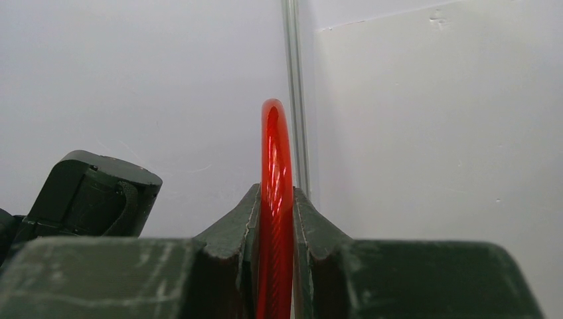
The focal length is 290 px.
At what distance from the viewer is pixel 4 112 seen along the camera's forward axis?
0.441 m

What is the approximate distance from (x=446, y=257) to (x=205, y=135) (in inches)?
26.22

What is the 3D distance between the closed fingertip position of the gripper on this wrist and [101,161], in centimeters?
14.6

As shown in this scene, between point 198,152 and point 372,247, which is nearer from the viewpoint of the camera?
point 372,247

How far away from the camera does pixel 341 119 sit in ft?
2.423

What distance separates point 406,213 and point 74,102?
0.711 m

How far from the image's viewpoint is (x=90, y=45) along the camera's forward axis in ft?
1.639

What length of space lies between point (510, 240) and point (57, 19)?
87.6 cm

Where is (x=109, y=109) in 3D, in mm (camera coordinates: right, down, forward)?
(-323, -95, 532)

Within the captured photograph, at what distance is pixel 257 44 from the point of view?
720mm

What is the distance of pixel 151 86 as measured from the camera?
22.56 inches

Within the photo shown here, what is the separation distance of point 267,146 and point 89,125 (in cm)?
52.6

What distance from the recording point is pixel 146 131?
580 millimetres

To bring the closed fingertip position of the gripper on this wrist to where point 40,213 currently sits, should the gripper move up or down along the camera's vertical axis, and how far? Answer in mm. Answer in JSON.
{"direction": "down", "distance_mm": 19}

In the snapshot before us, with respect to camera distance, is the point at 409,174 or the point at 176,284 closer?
the point at 176,284

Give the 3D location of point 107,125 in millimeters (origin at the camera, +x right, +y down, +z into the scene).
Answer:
(-328, -65, 533)

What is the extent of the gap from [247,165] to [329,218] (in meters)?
0.298

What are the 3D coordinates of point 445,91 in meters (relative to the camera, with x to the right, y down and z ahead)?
(0.310, -0.132, 0.544)

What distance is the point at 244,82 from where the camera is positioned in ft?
2.340

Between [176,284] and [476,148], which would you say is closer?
[176,284]

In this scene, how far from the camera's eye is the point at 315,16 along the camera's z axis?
721 mm

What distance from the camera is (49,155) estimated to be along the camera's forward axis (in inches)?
19.03

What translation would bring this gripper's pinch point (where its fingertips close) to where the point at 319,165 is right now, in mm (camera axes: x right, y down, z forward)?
(109, -3, 687)

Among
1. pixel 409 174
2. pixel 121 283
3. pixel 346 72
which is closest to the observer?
pixel 121 283

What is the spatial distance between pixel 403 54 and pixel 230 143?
434 mm

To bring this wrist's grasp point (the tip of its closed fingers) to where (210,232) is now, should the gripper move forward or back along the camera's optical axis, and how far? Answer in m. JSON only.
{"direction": "back", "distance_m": 0.063}

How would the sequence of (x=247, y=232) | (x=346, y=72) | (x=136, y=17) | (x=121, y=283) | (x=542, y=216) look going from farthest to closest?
(x=346, y=72), (x=136, y=17), (x=542, y=216), (x=247, y=232), (x=121, y=283)
